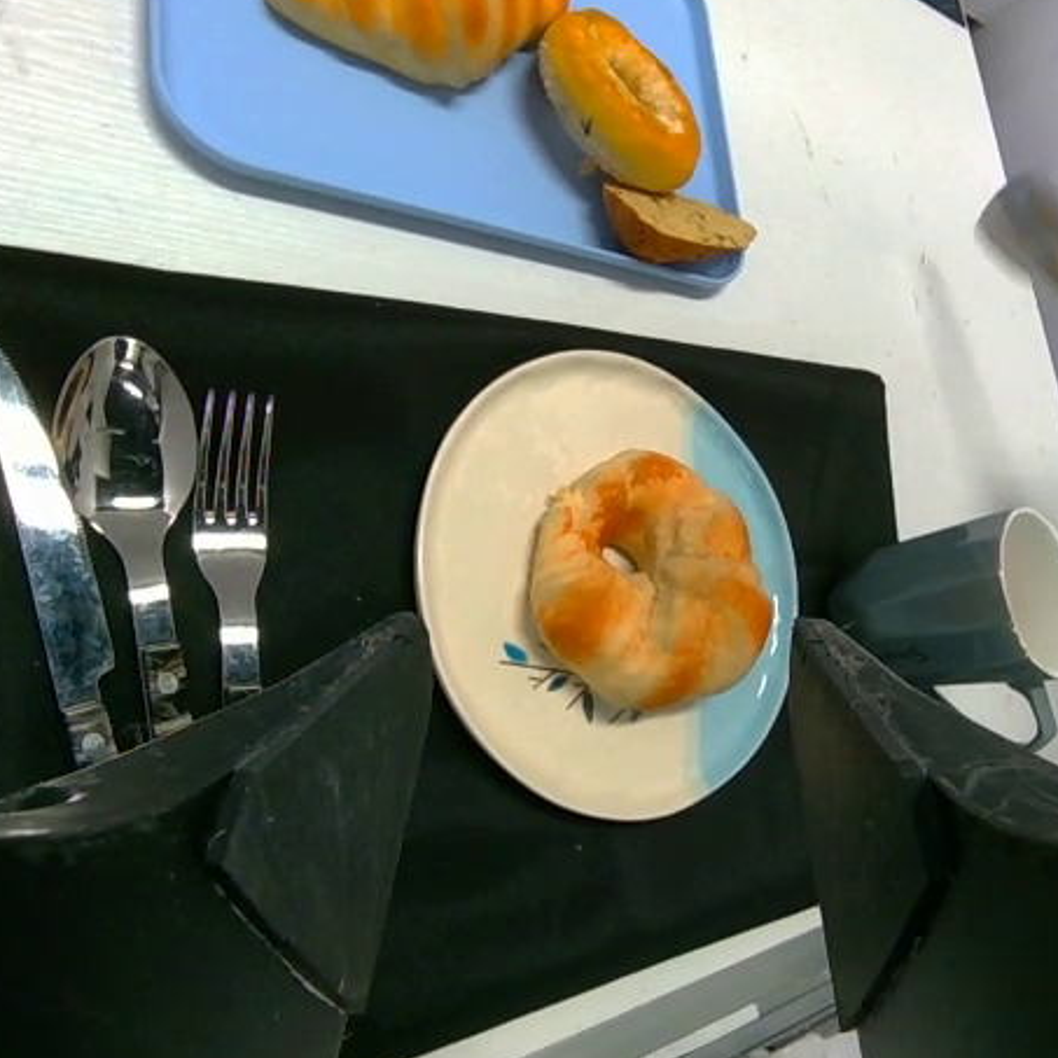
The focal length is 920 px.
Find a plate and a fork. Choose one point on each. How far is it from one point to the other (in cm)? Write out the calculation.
Plate: at (559, 414), depth ≈ 41.1 cm
Fork: at (227, 536), depth ≈ 31.2 cm
Gap across the image ≈ 11.8 cm
Depth gap = 41.1 - 31.2 = 9.9 cm
Distance = √(gap across the image² + depth gap²) = √(11.8² + 9.9²) = 15.4 cm
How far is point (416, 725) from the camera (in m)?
0.138
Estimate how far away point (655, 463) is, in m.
0.402
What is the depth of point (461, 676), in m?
0.352
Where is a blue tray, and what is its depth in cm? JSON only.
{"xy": [295, 115], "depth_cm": 37.5}
